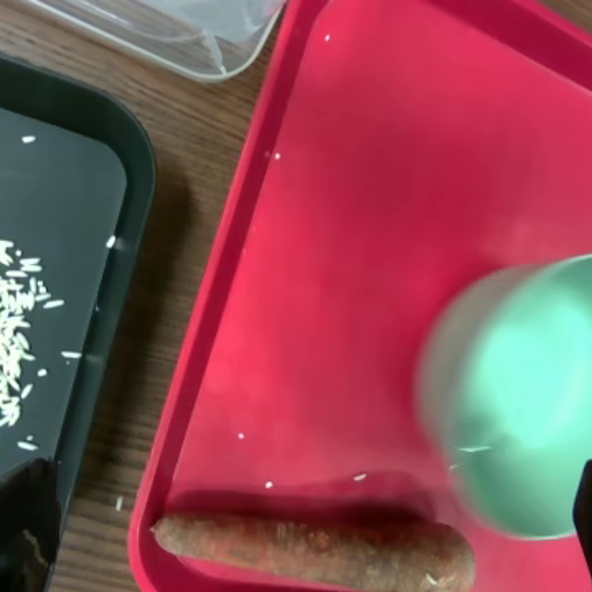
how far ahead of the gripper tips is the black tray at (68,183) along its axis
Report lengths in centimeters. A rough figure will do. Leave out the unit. 12
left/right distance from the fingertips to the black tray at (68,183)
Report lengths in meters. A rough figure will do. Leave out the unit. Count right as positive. -0.09
